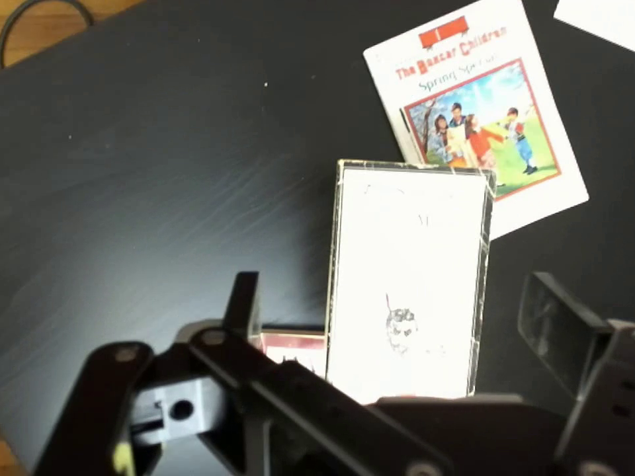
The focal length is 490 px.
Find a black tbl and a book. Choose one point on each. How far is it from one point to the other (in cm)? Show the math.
Black tbl: at (114, 177), depth ≈ 40.8 cm
Book: at (458, 71), depth ≈ 40.7 cm
Offset across the image ≈ 30.2 cm
Depth offset = 40.8 - 40.7 = 0.1 cm
Total distance = √(offset across the image² + depth offset²) = √(30.2² + 0.1²) = 30.2 cm
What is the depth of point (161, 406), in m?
0.110
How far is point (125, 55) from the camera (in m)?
0.396
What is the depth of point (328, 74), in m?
0.410
